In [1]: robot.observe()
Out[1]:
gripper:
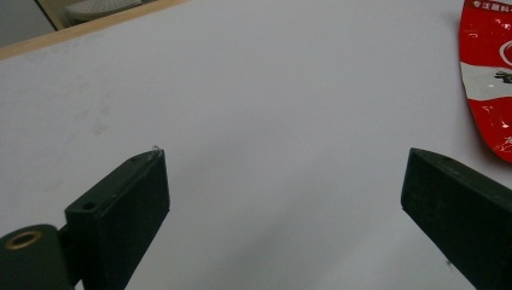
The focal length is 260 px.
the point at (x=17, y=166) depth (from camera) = 201 mm
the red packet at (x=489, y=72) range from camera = 229 mm
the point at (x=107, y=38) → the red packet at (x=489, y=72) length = 403 mm
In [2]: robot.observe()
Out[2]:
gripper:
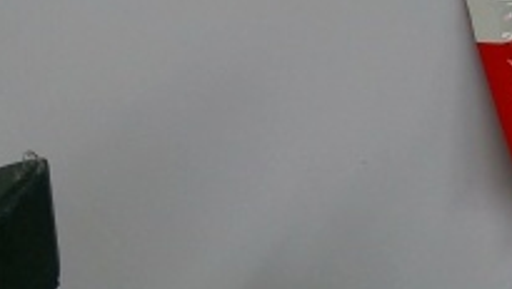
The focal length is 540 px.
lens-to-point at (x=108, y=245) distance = 166 mm
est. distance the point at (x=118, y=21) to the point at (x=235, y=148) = 85 mm
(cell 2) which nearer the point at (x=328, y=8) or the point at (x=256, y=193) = The point at (x=256, y=193)
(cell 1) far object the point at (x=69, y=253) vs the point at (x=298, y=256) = The point at (x=298, y=256)
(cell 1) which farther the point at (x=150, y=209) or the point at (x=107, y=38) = The point at (x=107, y=38)
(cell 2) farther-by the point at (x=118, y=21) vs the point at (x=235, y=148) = 43 mm
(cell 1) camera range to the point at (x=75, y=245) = 61 mm
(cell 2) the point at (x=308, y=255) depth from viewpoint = 159 mm
